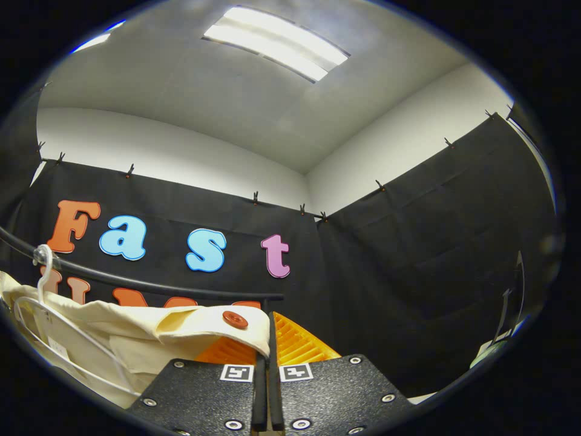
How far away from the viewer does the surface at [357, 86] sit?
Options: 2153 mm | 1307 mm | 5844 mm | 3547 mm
1307 mm
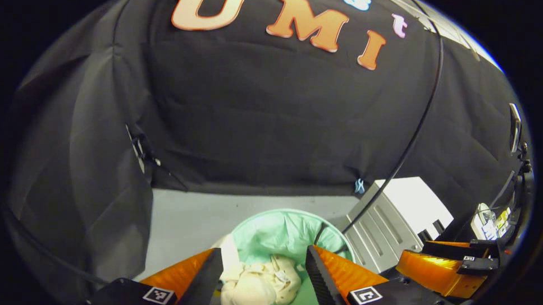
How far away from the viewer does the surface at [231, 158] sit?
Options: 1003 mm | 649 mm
1003 mm
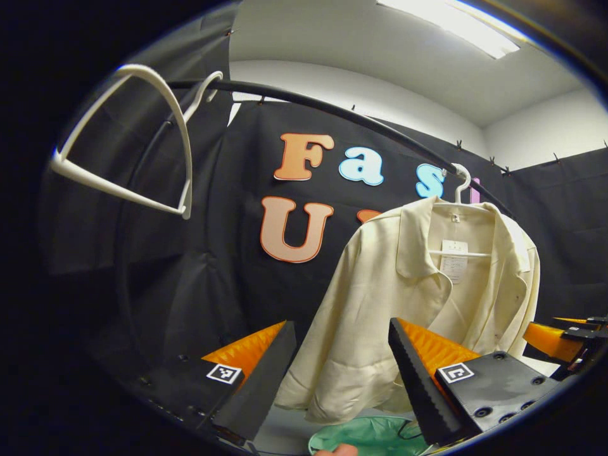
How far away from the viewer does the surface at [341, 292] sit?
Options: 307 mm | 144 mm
307 mm
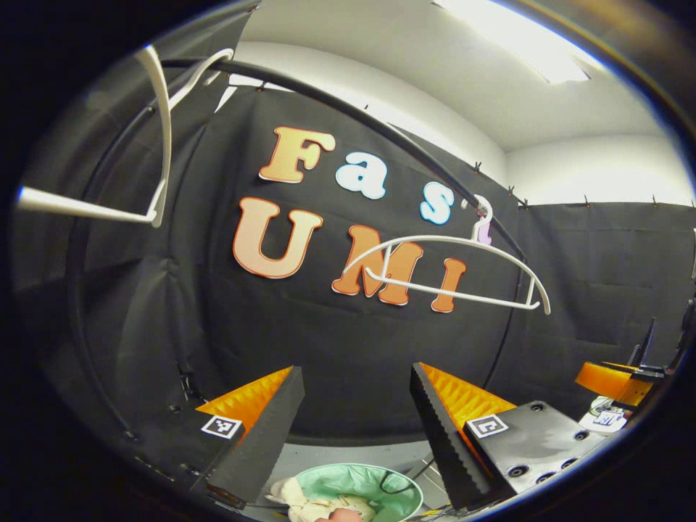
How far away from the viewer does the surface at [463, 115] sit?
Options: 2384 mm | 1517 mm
1517 mm
